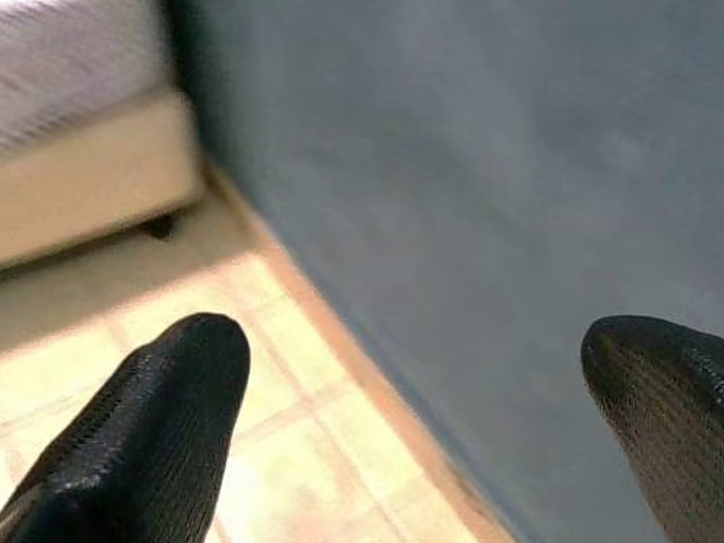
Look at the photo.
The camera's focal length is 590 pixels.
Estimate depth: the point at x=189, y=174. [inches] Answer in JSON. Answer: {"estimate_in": 38.2}
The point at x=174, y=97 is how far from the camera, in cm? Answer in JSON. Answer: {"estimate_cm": 88.1}
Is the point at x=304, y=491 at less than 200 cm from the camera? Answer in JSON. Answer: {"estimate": true}
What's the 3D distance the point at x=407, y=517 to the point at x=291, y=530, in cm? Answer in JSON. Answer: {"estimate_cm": 15.1}
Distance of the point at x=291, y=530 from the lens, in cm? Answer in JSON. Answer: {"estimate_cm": 74.7}
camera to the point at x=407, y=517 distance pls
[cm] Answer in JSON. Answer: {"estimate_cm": 75.9}
